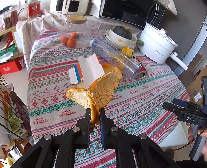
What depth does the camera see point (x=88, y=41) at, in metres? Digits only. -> 0.408
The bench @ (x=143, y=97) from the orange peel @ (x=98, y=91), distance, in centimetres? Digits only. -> 22.2
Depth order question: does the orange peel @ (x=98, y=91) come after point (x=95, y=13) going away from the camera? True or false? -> False
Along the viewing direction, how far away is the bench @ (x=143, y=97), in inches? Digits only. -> 11.3
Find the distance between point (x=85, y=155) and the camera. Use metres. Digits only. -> 0.146
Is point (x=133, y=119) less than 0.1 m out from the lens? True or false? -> False
